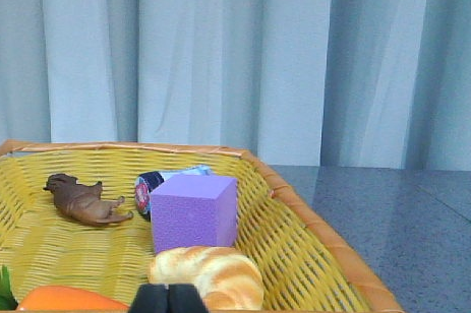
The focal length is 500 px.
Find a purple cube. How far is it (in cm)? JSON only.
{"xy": [193, 207], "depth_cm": 40.1}
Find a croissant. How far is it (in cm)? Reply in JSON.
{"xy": [227, 280], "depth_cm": 31.5}
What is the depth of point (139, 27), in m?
0.663
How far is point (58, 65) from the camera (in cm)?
68.3
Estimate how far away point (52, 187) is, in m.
0.523
